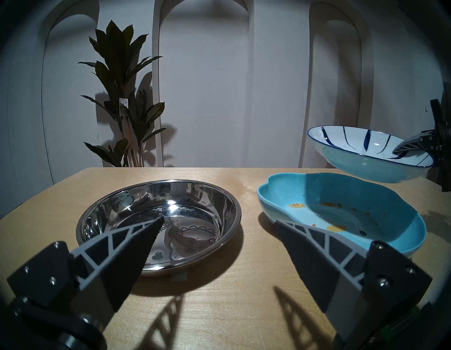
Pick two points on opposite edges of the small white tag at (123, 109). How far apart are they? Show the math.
Real span ≈ 12.8 cm
Edges: (123, 98), (123, 116)
Span in pixels = 116 - 98 = 18 px
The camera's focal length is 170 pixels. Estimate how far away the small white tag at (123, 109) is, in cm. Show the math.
Distance = focal length * real span / span in pixels = 170 * 12.8 / 18 = 120.9 cm
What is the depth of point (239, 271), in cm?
17.1
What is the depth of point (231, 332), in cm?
11.2
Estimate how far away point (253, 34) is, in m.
1.24
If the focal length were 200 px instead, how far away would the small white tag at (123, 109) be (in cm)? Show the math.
Distance = focal length * real span / span in pixels = 200 * 12.8 / 18 = 142.2 cm
